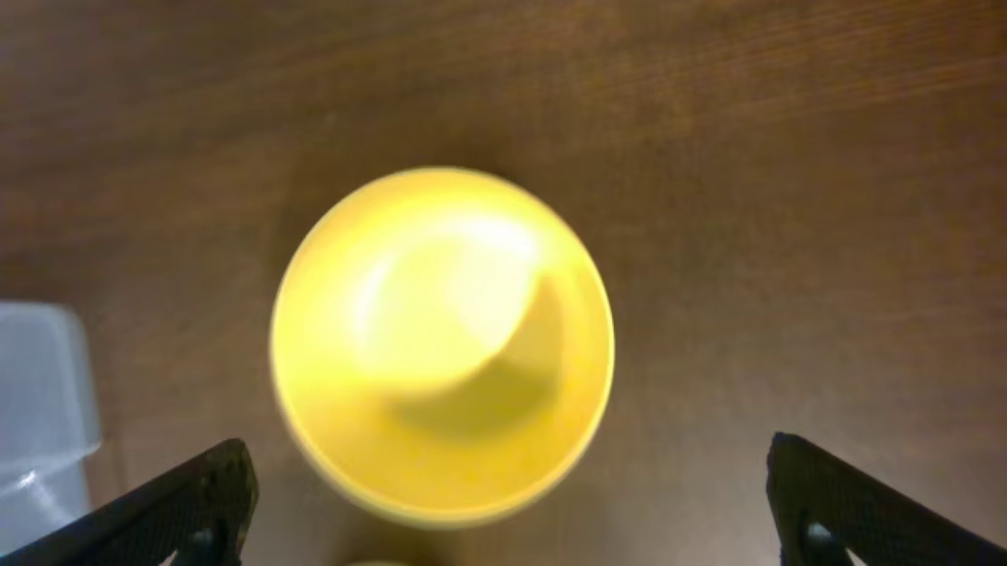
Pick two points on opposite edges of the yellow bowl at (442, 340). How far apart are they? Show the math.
Physical size ≈ 12.0 cm
Edges: (271, 348), (612, 348)
Apparent size = 612 - 271 = 341 px
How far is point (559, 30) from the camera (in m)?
0.216
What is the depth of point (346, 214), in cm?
18.3
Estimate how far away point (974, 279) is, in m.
0.194
